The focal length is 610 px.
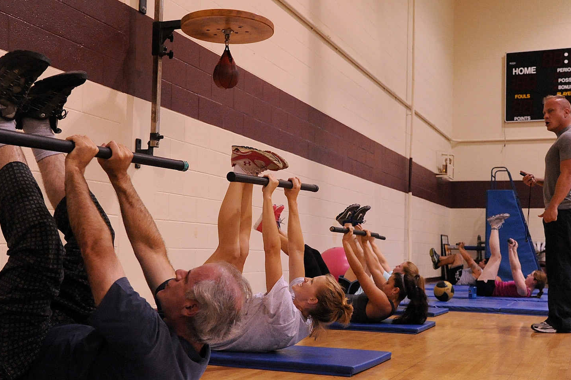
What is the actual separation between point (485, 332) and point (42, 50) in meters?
3.95

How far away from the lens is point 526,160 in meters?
12.6

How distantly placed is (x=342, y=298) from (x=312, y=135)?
3753mm

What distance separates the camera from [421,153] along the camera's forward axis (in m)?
11.4

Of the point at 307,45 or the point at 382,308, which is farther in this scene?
the point at 307,45

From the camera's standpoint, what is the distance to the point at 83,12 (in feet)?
13.4

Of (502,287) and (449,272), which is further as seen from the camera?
(449,272)

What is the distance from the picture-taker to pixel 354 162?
26.8 ft

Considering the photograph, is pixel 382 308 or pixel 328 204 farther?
pixel 328 204

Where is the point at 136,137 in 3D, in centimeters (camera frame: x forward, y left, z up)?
(451, 107, 38)

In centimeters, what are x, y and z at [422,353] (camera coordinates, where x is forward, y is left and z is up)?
(399, -91, -108)

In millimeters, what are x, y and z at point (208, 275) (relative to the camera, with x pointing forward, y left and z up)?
(2016, 253, -283)

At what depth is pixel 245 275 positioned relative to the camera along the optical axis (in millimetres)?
5582

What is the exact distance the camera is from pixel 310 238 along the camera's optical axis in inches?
269

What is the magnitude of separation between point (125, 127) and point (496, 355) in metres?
2.98

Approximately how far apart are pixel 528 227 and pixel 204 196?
8.91m

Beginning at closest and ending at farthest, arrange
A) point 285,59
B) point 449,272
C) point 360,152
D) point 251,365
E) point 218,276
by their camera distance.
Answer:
point 218,276 < point 251,365 < point 285,59 < point 360,152 < point 449,272

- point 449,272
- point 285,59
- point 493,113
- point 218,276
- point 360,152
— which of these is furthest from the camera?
point 493,113

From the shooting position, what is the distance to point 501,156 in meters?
12.9

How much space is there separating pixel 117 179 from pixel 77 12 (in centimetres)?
219

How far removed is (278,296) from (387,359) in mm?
819

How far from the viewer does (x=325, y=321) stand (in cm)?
352

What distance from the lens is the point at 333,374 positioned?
3.23m
